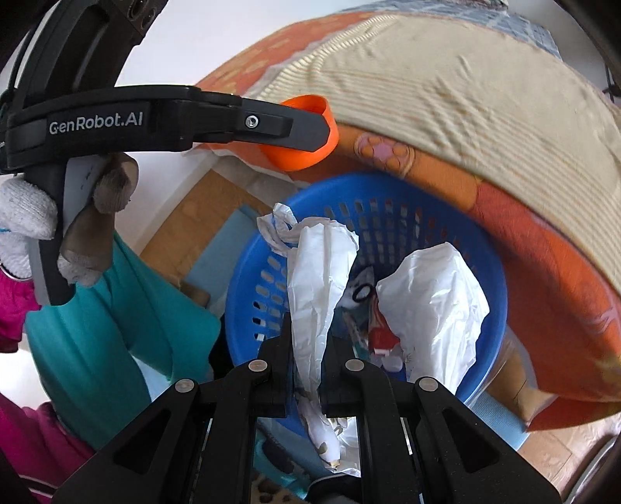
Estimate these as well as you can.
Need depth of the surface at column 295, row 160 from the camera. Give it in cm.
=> Around 10.8 centimetres.
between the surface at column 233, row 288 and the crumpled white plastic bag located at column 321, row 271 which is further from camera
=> The surface at column 233, row 288.
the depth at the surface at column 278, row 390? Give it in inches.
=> Around 2.7 inches.
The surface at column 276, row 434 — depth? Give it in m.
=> Around 0.371 metres.
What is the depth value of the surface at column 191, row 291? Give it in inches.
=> Around 22.4 inches.
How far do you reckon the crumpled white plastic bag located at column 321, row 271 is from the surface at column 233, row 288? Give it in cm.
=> Around 15.2 centimetres.
